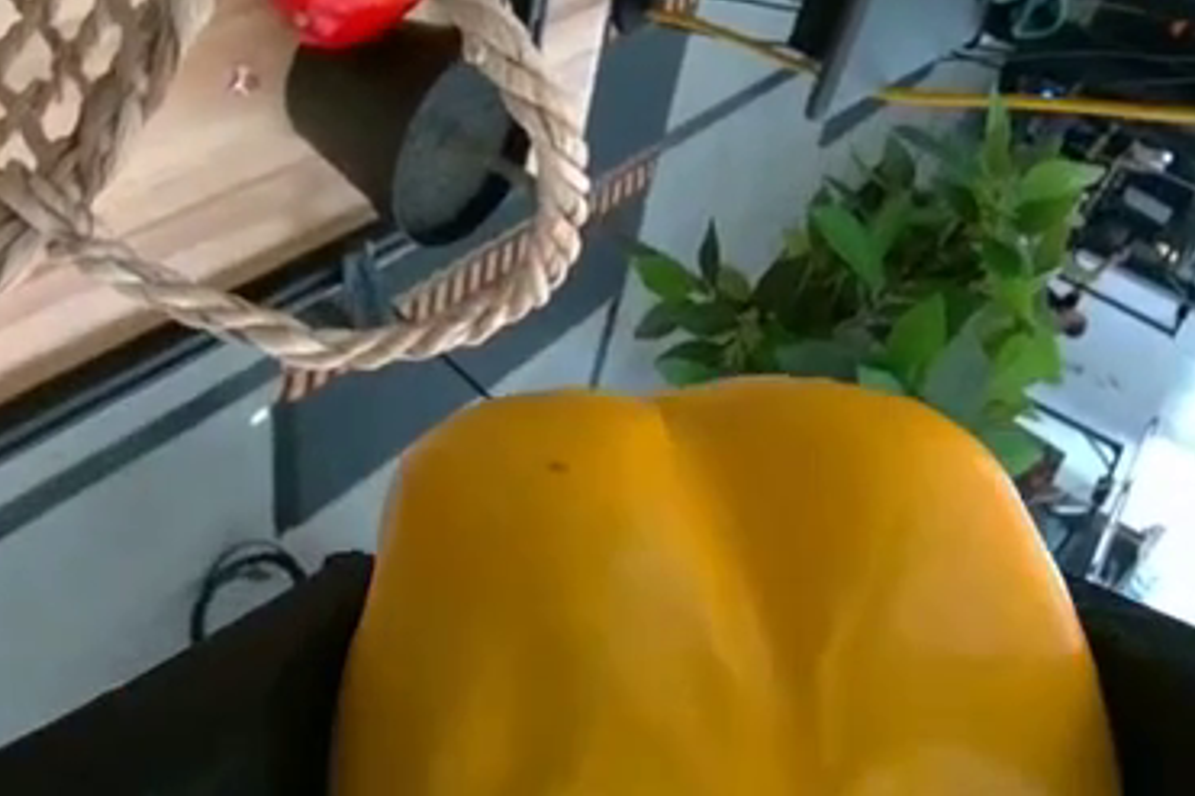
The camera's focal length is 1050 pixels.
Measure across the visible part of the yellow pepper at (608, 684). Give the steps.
Real size ≈ 6.0 cm
Endpoints: (346, 684), (1096, 684)
Size in pixels = 1096 − 346 = 750 px
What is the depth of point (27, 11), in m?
0.287
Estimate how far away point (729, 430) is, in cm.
9.0
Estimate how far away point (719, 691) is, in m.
0.076
